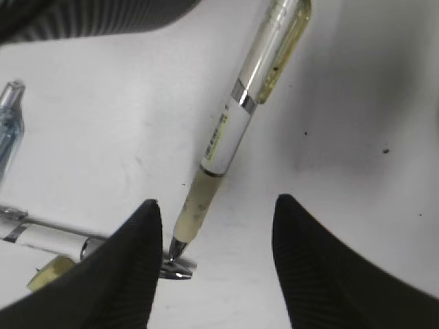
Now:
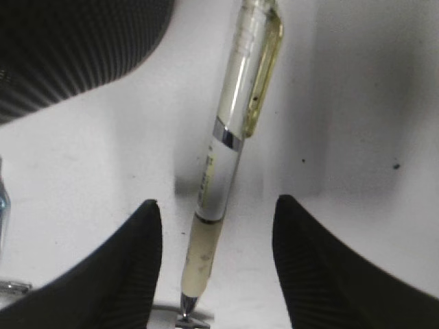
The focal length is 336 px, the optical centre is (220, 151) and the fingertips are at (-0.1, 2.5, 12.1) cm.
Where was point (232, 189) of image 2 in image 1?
[238, 149]
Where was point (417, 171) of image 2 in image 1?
[406, 157]
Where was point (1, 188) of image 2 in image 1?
[18, 116]
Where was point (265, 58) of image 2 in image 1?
[292, 32]
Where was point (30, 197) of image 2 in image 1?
[44, 127]
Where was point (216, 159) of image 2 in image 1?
[230, 118]
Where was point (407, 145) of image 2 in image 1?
[399, 133]
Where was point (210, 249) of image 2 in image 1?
[208, 200]
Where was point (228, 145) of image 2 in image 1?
[244, 107]
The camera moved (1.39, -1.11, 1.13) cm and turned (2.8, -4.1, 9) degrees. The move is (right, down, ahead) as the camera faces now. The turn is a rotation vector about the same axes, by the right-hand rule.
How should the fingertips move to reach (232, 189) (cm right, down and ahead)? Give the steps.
In image 1: (238, 149)
Lens distortion: small
Without the rotation = (238, 149) rotated by (-2.8, 4.1, -9) degrees = (263, 161)
Parallax in x = 263 - 232 = 31 px
Pixels from centre = 263 - 220 = 43 px
Depth = (focal length · move right - pixels from centre · move ahead) / parallax = (336 · 1.39 - 43 · 1.13) / 31 = (467.04 - 48.59) / 31 = 418.45 / 31 = 13.5 cm
Right of the camera = (x - centre x) · depth / focal length = (232 - 220) · 13.5 / 336 = 0.5 cm
Down from the camera = (y - centre y) · depth / focal length = (189 - 151) · 13.5 / 336 = 1.5 cm
From the fingertips = (right, down, depth) - fingertips = (0.5, 1.5, 13.5) - (-0.1, 2.5, 12.1) = (0.6, -1.0, 1.4) cm
Between the fingers? no
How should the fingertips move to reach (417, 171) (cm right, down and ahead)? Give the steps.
In image 1: (406, 157)
Lens distortion: small
Without the rotation = (406, 157) rotated by (-2.8, 4.1, -9) degrees = (439, 142)
Parallax in y = 142 - 171 = -29 px
Pixels from centre = 142 - 151 = -9 px
Depth = (focal length · move down - pixels from centre · move ahead) / parallax = (336 · (-1.11) - (-9) · 1.13) / (-29) = (-372.96 - (-10.17)) / (-29) = -362.79 / (-29) = 12.5 cm
Right of the camera = (x - centre x) · depth / focal length = (417 - 220) · 12.5 / 336 = 7.3 cm
Down from the camera = (y - centre y) · depth / focal length = (171 - 151) · 12.5 / 336 = 0.7 cm
From the fingertips = (right, down, depth) - fingertips = (7.3, 0.7, 12.5) - (-0.1, 2.5, 12.1) = (7.4, -1.8, 0.4) cm
Between the fingers? no
